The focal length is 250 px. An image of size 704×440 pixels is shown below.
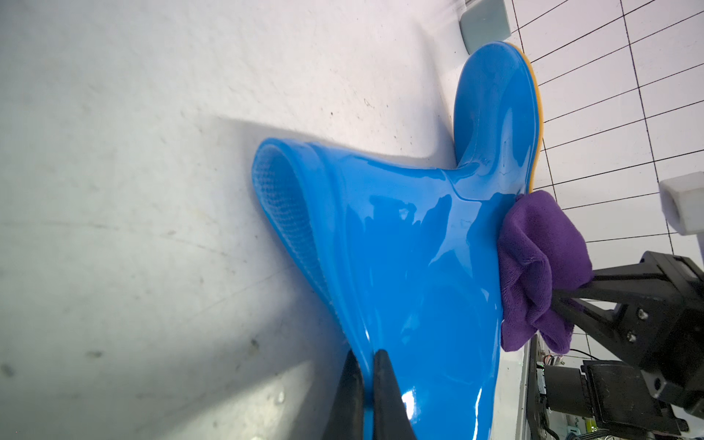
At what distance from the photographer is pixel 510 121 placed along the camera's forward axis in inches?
8.55

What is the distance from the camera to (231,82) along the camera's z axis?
0.270 feet

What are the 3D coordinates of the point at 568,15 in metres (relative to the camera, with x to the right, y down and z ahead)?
(0.455, -0.422, 0.540)

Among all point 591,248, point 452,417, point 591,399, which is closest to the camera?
point 452,417

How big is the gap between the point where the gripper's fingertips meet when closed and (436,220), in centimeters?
8.4

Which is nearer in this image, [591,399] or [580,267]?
[580,267]

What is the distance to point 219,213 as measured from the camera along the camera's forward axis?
7.3cm

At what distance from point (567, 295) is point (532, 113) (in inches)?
5.85

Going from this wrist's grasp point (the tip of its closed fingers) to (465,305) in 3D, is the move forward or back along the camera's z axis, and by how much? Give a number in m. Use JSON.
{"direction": "forward", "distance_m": 0.053}

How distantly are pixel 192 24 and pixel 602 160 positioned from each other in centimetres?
75.3

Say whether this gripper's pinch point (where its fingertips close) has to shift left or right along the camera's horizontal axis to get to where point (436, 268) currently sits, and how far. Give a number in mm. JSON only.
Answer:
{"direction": "right", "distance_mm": 42}

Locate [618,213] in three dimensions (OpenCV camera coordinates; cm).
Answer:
(56.9, -1.4, 54.4)

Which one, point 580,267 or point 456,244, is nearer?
point 456,244

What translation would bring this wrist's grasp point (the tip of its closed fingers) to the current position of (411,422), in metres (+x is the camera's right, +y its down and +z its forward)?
(0.022, 0.032, 0.012)

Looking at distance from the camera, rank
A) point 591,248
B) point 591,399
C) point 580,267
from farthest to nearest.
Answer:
point 591,248 > point 591,399 > point 580,267

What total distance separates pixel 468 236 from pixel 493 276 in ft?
0.132

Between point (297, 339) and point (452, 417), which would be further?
point (452, 417)

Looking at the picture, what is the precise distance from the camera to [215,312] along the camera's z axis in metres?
0.068

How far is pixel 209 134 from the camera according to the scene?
0.243 feet

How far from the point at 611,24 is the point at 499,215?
0.623 m

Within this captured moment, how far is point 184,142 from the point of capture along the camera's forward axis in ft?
0.223

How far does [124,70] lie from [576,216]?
0.777m

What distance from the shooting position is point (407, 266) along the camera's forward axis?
0.122 m

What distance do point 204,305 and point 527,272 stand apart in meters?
0.217

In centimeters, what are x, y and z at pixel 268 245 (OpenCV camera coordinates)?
(-3.2, 0.8, 8.4)

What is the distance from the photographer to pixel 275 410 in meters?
0.078

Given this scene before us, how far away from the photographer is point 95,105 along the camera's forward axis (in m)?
0.056
